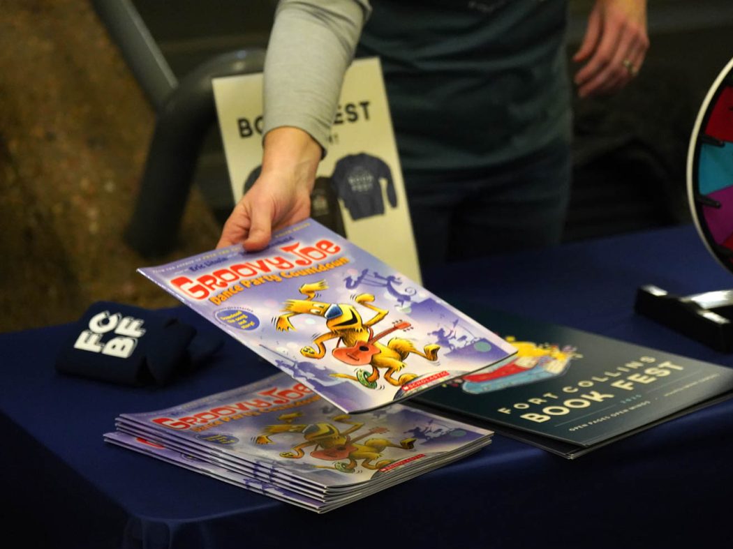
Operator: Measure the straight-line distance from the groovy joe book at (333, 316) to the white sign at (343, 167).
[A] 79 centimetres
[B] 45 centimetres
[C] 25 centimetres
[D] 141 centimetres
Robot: B
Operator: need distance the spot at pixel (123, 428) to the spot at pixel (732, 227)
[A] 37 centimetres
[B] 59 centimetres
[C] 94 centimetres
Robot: B
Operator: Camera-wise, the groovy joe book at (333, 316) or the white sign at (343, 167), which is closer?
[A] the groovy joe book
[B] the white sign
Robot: A
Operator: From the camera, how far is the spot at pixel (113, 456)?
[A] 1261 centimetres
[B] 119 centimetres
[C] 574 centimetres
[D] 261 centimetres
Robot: B
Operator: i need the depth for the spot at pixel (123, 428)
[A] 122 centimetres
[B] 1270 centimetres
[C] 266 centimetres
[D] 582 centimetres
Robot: A
